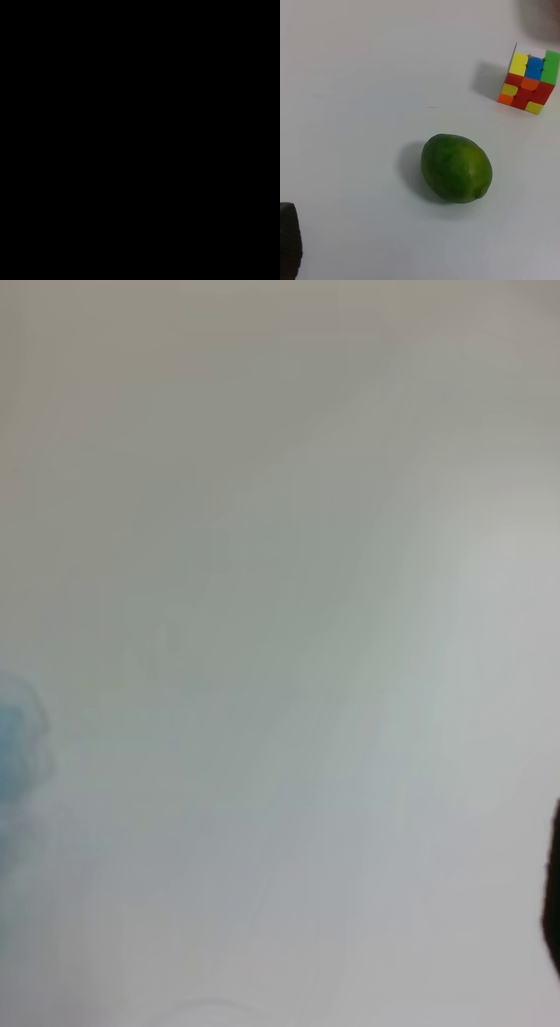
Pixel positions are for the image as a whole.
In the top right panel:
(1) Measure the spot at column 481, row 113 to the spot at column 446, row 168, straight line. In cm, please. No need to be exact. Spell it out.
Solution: eleven centimetres
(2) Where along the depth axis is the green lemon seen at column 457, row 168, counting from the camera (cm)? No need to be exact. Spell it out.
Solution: twenty-seven centimetres
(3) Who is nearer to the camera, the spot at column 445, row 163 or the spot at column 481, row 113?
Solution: the spot at column 445, row 163
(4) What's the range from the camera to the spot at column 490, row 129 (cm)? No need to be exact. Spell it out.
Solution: thirty-five centimetres
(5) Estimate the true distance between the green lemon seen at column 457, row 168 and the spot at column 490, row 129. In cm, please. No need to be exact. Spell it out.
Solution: ten centimetres
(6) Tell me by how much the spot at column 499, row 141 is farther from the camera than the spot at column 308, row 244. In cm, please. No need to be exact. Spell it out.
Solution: seven centimetres
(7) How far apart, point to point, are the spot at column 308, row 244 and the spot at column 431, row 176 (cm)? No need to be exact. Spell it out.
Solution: eleven centimetres
